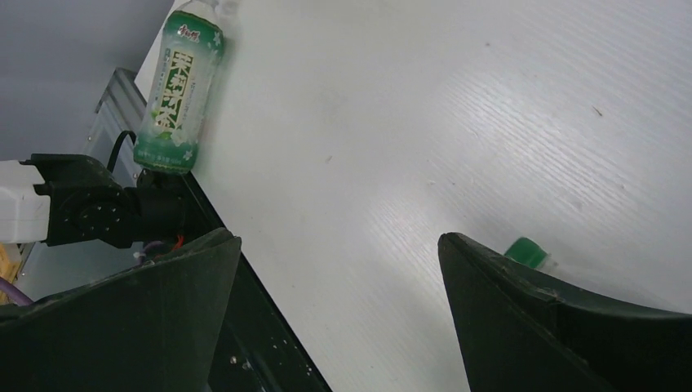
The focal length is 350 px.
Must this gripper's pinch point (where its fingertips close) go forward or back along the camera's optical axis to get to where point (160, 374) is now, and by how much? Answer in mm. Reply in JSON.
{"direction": "back", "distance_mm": 63}

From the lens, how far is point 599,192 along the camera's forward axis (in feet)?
0.73

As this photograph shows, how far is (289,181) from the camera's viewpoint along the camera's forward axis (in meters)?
0.36

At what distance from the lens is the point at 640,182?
21.2 cm

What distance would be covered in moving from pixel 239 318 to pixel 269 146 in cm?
18.8

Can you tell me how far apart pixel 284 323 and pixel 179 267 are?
275 mm

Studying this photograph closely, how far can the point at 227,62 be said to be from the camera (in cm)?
42.2

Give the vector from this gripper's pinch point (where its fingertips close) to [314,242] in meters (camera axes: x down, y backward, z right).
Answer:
(0.027, -0.187, -0.025)

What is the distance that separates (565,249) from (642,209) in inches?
1.89

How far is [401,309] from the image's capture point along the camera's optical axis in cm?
28.6

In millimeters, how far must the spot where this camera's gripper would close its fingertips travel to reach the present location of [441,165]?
157

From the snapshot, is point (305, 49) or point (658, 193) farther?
point (305, 49)

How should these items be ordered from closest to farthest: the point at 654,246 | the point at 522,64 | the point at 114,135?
the point at 654,246 → the point at 522,64 → the point at 114,135

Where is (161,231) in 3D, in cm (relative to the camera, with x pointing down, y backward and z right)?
(4.3, -40.4, -20.9)

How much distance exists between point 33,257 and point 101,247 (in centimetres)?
27.3

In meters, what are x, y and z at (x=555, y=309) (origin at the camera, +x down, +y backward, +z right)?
(0.023, -0.070, 0.043)

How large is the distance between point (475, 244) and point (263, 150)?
0.29 meters

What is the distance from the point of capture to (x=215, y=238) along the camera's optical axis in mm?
128

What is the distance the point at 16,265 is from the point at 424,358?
2.757ft

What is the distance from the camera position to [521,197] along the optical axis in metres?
0.25

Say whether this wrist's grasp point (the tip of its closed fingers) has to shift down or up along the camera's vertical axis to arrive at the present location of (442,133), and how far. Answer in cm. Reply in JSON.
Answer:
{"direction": "up", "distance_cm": 6.7}

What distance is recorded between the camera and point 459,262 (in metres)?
0.12

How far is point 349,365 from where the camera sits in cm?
30.7

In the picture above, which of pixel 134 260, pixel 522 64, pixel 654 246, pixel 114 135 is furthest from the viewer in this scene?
pixel 114 135

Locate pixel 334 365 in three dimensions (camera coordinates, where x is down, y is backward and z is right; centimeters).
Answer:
(15.4, -31.5, -0.7)

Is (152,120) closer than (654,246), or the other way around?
(654,246)
